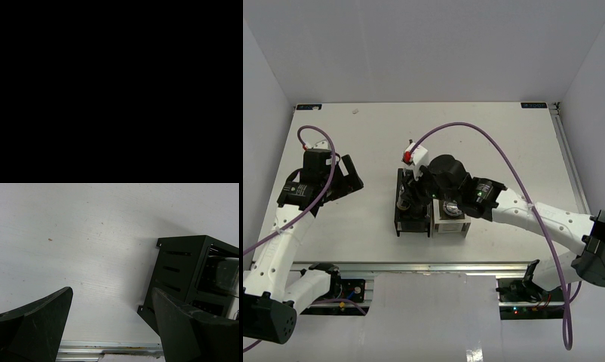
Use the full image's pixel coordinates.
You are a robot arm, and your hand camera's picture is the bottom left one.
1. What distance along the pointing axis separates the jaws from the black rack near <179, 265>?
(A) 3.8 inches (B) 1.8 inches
(A)
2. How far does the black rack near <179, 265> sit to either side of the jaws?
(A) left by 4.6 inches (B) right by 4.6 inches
(B)
